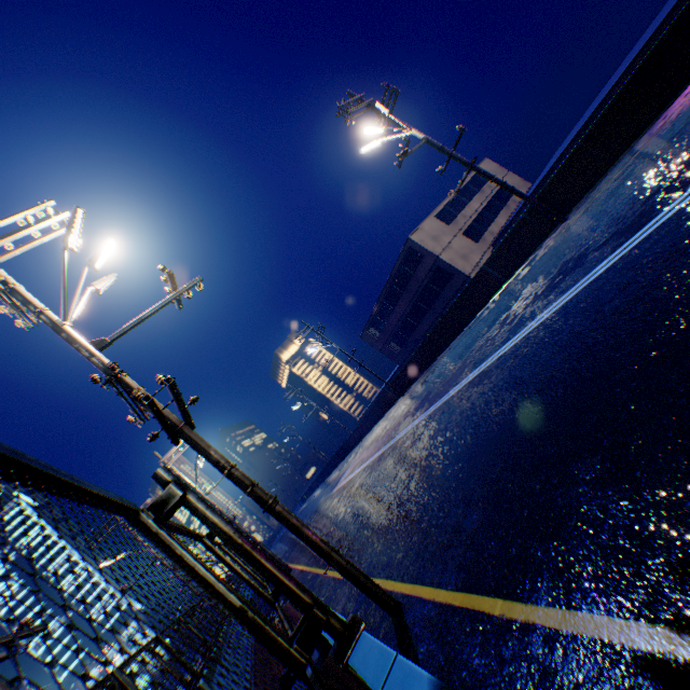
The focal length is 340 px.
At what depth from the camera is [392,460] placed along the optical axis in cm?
1221

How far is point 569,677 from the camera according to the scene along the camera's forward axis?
6.90ft

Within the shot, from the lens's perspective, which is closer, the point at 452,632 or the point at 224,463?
the point at 452,632

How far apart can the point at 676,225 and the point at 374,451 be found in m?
16.6

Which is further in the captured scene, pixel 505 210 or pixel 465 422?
pixel 505 210

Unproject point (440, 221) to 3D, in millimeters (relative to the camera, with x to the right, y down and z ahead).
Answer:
(9222, -11931, 33344)

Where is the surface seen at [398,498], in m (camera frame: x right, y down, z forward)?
(1.28, 3.69, 8.30)

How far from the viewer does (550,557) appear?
2855mm

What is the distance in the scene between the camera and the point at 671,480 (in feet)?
7.70

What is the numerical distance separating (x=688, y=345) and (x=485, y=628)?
303 cm

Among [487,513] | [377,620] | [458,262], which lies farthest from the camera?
[458,262]

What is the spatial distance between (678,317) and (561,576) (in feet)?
8.86

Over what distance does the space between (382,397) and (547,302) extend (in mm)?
21571

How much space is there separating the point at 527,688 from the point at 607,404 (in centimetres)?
251

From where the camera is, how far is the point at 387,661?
126 centimetres

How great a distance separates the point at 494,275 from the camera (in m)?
15.8

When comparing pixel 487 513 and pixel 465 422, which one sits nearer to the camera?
pixel 487 513

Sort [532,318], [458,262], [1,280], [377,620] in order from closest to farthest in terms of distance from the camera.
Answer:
[377,620] < [1,280] < [532,318] < [458,262]

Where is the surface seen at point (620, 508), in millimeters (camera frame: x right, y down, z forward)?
(2044, 1212, 2561)

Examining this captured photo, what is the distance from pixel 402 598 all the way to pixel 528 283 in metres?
9.85

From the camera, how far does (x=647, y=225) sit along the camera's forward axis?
5.53m

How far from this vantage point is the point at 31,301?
18.8 feet

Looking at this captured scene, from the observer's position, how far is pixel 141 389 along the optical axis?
5.39 metres
